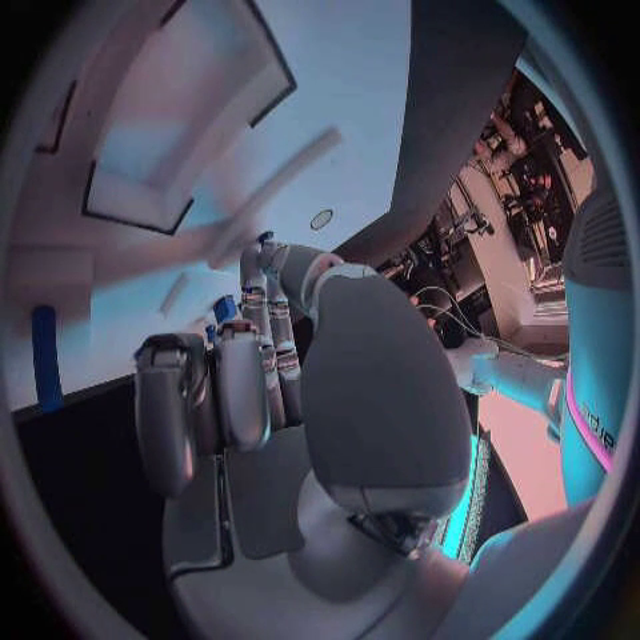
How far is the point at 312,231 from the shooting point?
159 mm

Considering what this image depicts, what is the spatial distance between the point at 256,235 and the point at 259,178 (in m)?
0.042

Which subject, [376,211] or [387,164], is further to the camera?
[376,211]

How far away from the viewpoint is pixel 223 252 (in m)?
0.118

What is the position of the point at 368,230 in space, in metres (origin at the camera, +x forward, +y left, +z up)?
(0.246, -0.079, 0.107)

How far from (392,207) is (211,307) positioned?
0.824 feet

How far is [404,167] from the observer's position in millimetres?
140

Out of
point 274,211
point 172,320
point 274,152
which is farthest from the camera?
point 172,320

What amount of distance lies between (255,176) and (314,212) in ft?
0.211

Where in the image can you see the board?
(120,307)

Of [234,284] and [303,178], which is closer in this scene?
[303,178]

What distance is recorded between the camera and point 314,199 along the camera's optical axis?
4.77 inches

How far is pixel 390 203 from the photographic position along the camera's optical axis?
7.79 inches

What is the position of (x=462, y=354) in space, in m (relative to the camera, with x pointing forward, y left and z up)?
(0.360, -0.371, -0.069)

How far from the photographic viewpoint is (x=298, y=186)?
10.1 cm

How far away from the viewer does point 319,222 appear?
0.496 feet

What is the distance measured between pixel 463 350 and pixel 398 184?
0.402 metres

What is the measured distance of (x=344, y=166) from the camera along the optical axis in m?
0.107
